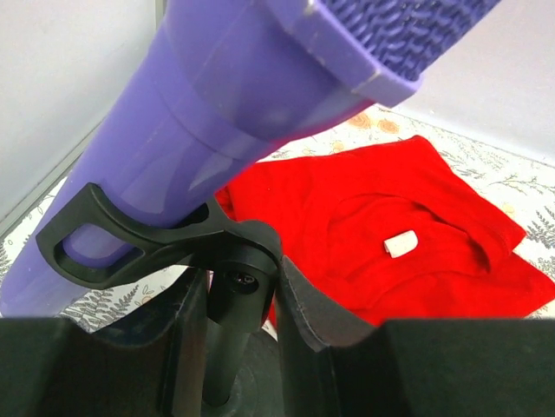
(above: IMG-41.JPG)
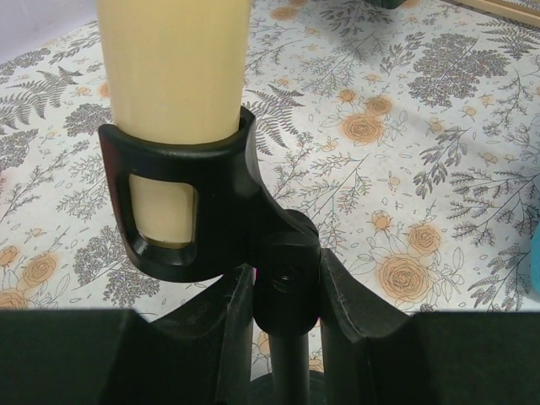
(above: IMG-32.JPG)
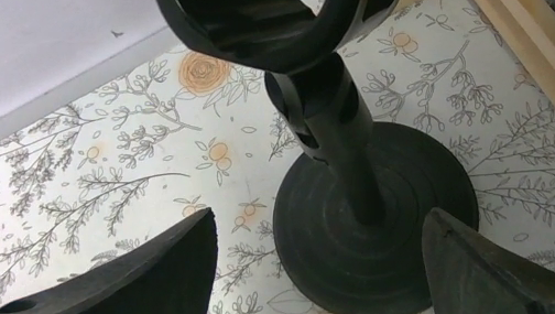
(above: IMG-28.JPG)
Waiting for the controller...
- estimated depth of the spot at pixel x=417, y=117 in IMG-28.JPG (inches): 11
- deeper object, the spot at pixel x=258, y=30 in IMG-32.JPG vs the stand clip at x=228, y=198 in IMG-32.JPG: spot at pixel x=258, y=30 in IMG-32.JPG
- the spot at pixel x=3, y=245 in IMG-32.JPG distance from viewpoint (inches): 14
